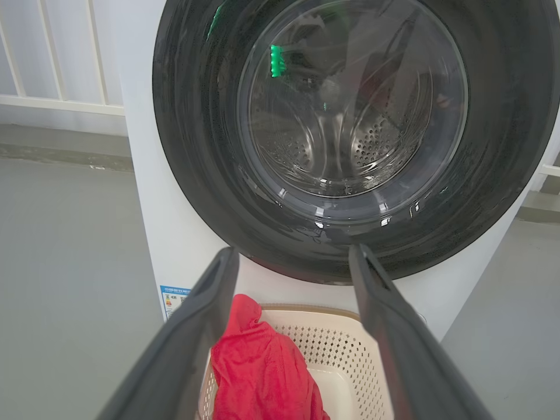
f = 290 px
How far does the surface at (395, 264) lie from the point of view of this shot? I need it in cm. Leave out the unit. 41.1
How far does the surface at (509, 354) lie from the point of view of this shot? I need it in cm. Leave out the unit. 60.1
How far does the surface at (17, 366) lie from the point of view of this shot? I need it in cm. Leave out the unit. 52.0
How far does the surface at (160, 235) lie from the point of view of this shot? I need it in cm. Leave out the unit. 47.4
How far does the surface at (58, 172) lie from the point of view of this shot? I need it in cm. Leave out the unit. 111.7
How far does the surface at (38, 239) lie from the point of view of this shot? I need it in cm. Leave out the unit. 80.6
